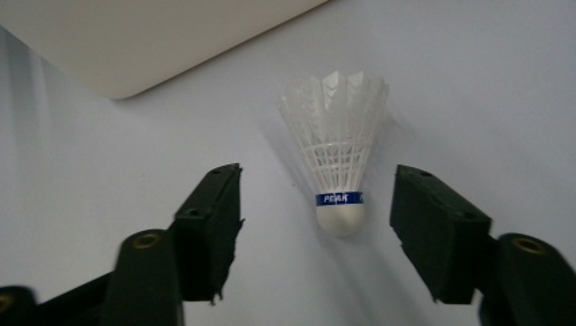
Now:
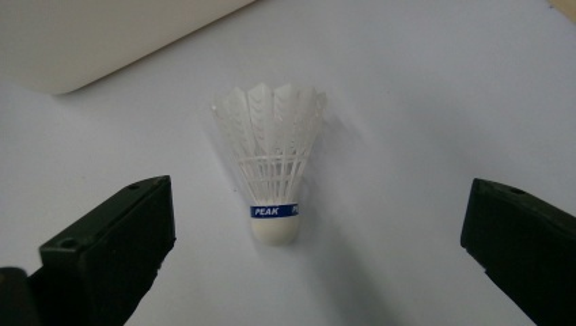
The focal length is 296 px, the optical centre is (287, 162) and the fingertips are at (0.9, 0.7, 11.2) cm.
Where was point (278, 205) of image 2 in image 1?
[346, 192]
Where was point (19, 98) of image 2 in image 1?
[79, 102]
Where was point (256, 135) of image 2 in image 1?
[328, 121]
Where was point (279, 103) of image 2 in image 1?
[351, 91]
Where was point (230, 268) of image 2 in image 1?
[293, 260]
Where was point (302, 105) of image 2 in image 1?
[372, 93]
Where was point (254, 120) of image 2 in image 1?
[328, 106]
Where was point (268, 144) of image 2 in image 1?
[339, 130]
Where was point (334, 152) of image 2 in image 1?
[391, 148]
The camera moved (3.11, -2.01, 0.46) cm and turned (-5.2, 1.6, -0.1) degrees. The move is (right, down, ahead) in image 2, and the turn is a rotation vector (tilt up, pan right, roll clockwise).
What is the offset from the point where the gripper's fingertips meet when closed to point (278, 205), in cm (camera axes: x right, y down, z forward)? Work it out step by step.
In image 1: (346, 192)
Lens distortion: small
With the camera's turn undone = (346, 192) rotated by (5.2, -1.6, 0.1) degrees = (337, 165)
Disparity in x = 337 - 278 = 59 px
Pixels from centre = 337 - 287 = 50 px
Depth = (focal length * move right - pixels from centre * move ahead) / disparity = (296 * 3.11 - 50 * 0.46) / 59 = (920.56 - 23) / 59 = 897.56 / 59 = 15.2 cm
Right of the camera = (x - centre x) * depth / focal length = (278 - 287) * 15.2 / 296 = -0.5 cm
Down from the camera = (y - centre y) * depth / focal length = (205 - 162) * 15.2 / 296 = 2.2 cm
Offset = (right, down, depth) - fingertips = (-0.5, 2.2, 15.2) - (0.9, 0.7, 11.2) = (-1.4, 1.5, 4.0) cm
Between the fingers? no
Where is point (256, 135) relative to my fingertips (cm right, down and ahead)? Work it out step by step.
In image 1: (328, 121)
Lens distortion: small
With the camera's turn undone = (328, 121) rotated by (5.2, -1.6, 0.1) degrees = (320, 93)
Disparity in x = 320 - 256 = 64 px
Pixels from centre = 320 - 287 = 33 px
Depth = (focal length * move right - pixels from centre * move ahead) / disparity = (296 * 3.11 - 33 * 0.46) / 64 = (920.56 - 15.18) / 64 = 905.38 / 64 = 14.1 cm
Right of the camera = (x - centre x) * depth / focal length = (256 - 287) * 14.1 / 296 = -1.5 cm
Down from the camera = (y - centre y) * depth / focal length = (135 - 162) * 14.1 / 296 = -1.3 cm
Offset = (right, down, depth) - fingertips = (-1.5, -1.3, 14.1) - (0.9, 0.7, 11.2) = (-2.4, -2.0, 2.9) cm
Between the fingers? no
